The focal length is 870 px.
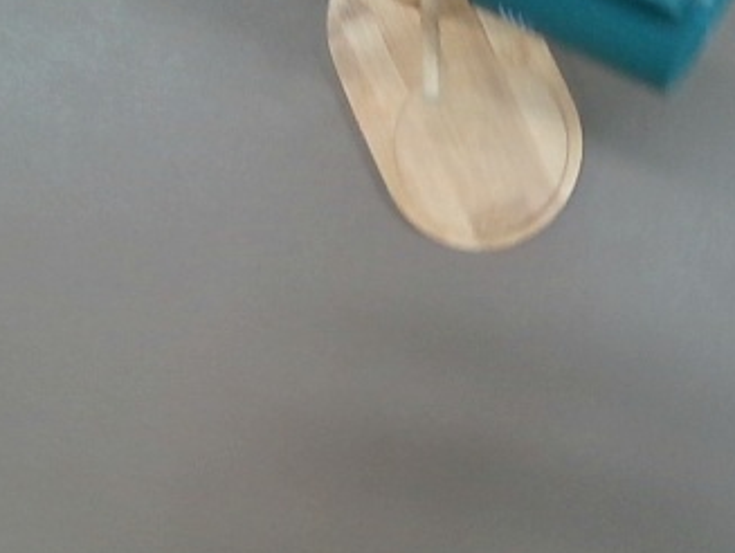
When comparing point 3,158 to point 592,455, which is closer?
point 3,158

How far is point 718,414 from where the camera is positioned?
635 millimetres

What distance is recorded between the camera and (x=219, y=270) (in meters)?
0.588

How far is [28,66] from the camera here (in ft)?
1.845

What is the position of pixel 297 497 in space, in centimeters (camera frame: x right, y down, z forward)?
(-4.9, 15.6, 60.9)

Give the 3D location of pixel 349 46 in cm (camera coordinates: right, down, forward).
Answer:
(-1.2, -15.0, 57.4)

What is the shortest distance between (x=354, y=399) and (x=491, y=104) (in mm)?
221

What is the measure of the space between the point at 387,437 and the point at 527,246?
165 mm

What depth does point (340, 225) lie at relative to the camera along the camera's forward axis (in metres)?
0.594

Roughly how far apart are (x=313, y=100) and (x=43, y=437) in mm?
292

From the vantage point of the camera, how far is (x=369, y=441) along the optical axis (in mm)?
611

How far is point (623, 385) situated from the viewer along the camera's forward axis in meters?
0.626

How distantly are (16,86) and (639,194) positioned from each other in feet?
1.393

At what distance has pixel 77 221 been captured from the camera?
1.887 feet

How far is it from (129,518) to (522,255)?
0.329 meters

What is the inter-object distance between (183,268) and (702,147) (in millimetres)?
369

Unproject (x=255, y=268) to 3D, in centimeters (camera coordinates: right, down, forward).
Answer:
(-7.6, -0.5, 59.0)

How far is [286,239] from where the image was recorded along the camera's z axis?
1.938ft

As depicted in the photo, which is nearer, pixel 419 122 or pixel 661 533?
pixel 419 122

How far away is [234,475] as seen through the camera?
1.978 ft
